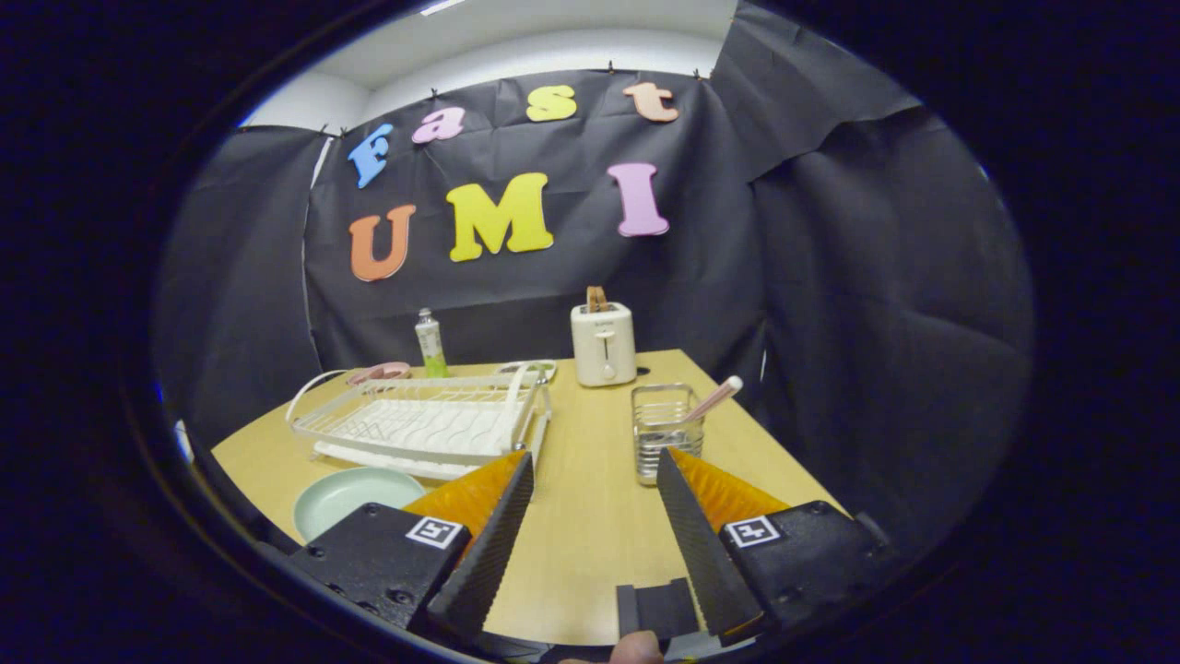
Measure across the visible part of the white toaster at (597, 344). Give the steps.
Actual size ≈ 11.6 cm
Edges: (573, 347), (633, 341)
Size in pixels = sqrt((633 - 573)^2 + (347 - 341)^2) = 60 px
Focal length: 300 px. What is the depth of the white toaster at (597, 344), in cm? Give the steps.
Depth = focal length * actual size / size in pixels = 300 * 11.6 / 60 = 58.0 cm
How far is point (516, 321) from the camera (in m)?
0.872
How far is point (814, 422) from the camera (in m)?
0.627
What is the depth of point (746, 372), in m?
0.919
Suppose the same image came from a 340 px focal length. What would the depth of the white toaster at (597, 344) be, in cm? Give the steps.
Depth = focal length * actual size / size in pixels = 340 * 11.6 / 60 = 65.7 cm
